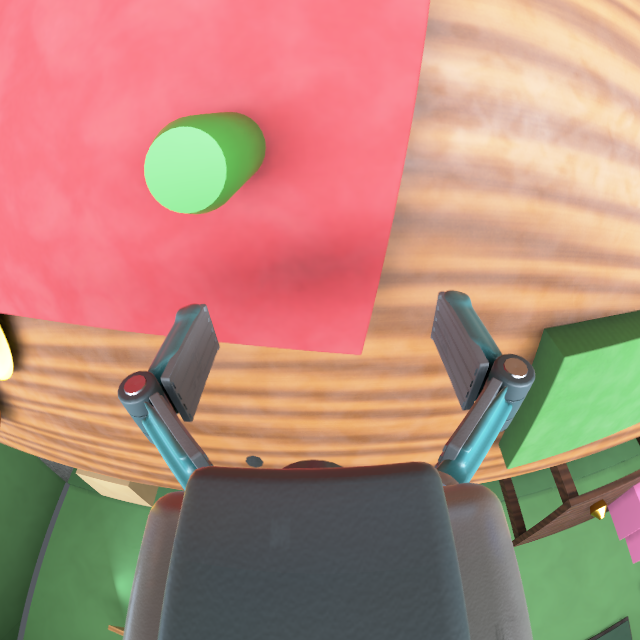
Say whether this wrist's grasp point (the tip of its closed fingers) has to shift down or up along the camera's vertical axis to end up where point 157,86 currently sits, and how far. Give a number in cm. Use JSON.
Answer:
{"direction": "up", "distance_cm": 12.2}

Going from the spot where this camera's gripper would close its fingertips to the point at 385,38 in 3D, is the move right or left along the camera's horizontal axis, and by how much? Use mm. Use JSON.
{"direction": "right", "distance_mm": 30}

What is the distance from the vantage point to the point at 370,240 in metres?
0.179

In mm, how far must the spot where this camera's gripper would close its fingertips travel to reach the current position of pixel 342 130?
95

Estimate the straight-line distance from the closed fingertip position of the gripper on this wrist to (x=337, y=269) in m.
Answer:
0.062

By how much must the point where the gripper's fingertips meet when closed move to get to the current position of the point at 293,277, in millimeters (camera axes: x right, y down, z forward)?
(-17, -25, 58)

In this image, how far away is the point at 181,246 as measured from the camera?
18.1 centimetres

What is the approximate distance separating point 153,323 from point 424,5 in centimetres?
26.2

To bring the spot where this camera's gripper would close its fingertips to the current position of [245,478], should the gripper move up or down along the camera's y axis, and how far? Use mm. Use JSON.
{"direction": "down", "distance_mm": 19}

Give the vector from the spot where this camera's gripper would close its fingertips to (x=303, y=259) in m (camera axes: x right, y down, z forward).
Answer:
(-0.011, -0.035, 0.050)

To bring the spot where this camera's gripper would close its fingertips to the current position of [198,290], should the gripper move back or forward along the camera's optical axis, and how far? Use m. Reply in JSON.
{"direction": "forward", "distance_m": 0.064}

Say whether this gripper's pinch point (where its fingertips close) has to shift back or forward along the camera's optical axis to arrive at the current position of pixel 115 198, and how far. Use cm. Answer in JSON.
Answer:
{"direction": "forward", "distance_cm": 2.3}

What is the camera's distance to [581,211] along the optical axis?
220 mm

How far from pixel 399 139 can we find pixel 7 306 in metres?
0.359

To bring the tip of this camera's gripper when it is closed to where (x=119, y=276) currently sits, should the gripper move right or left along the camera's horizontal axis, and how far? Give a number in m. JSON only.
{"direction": "left", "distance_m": 0.140}

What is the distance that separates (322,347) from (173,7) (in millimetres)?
234

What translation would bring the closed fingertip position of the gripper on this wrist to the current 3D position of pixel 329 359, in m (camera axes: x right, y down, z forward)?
(0.009, 0.041, 0.195)

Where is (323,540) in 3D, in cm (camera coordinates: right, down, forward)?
(0.0, 2.3, 2.8)

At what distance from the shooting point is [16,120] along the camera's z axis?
116 millimetres

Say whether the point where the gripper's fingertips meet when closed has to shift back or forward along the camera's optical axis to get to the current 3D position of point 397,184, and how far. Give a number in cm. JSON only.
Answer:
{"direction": "forward", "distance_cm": 2.2}
